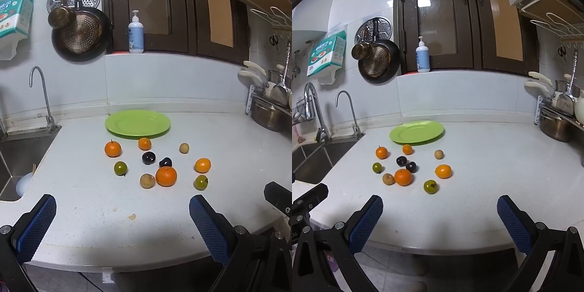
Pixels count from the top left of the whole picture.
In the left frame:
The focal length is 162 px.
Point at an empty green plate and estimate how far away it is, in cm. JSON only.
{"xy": [138, 123], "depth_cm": 55.3}
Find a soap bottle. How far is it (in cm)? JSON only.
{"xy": [135, 34], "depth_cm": 49.6}
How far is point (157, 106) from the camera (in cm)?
64.3
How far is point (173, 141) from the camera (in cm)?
44.8
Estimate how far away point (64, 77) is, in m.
0.567
